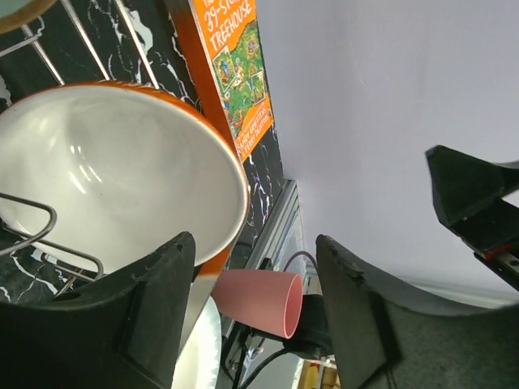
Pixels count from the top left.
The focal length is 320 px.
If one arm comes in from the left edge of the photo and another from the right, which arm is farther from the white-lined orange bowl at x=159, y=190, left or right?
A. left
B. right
B. right
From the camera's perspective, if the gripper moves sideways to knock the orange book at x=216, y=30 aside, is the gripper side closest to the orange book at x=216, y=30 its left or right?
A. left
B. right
A. left
